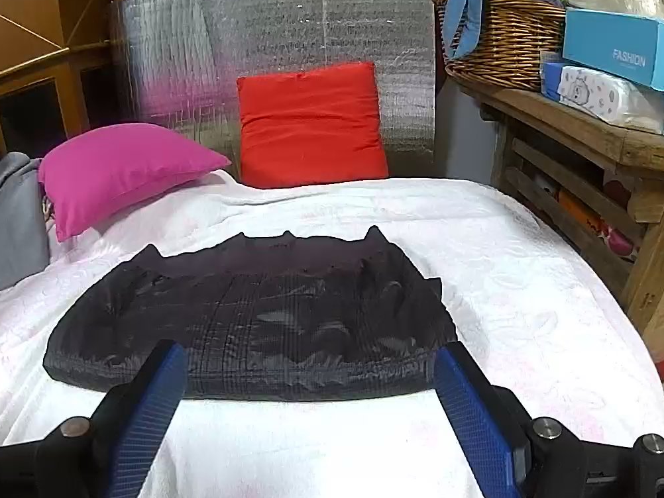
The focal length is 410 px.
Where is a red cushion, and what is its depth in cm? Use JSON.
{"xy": [308, 128], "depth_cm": 109.9}
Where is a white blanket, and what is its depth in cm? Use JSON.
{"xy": [374, 478], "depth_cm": 34.4}
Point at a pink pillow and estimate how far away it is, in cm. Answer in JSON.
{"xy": [106, 170], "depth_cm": 76.1}
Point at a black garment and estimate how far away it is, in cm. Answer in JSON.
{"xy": [290, 319], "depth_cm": 47.1}
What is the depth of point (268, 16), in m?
1.093
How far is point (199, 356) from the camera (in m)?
0.433
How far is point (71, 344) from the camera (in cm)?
45.5
